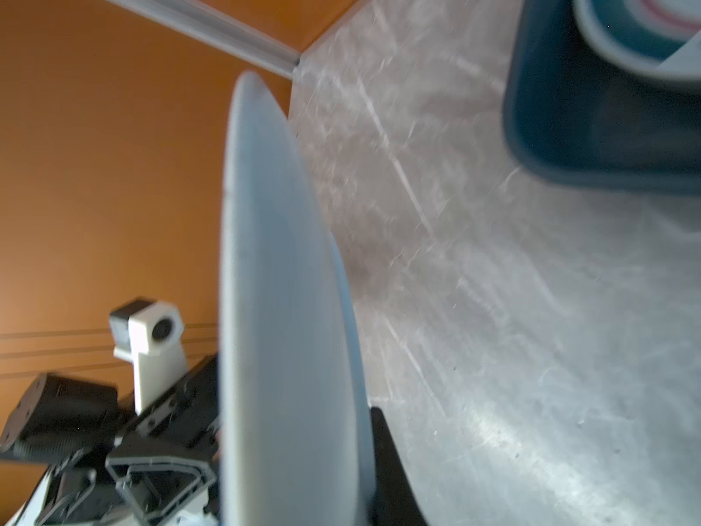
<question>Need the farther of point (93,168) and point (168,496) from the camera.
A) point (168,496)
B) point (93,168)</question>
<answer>B) point (93,168)</answer>
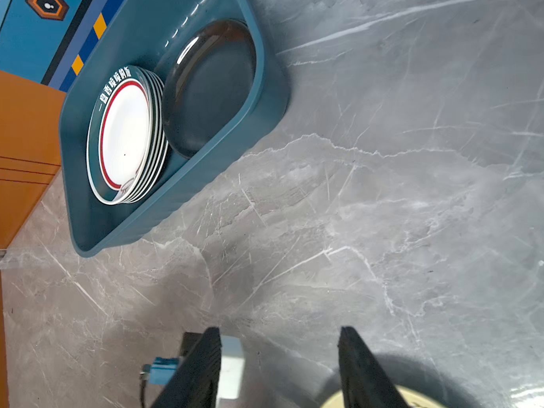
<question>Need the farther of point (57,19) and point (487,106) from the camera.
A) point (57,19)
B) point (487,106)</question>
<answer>A) point (57,19)</answer>
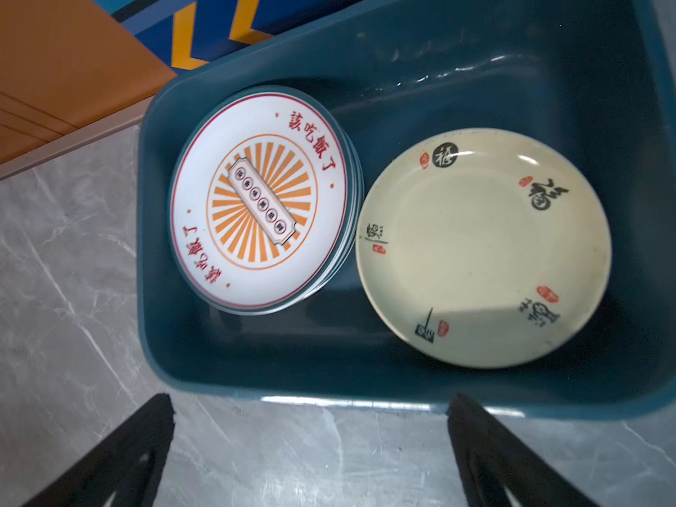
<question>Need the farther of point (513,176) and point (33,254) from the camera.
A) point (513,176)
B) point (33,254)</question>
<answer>B) point (33,254)</answer>
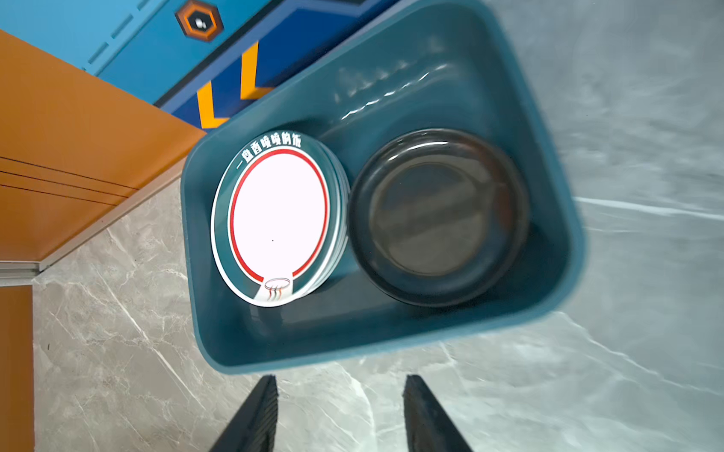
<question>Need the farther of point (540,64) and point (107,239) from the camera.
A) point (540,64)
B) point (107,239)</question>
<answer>B) point (107,239)</answer>
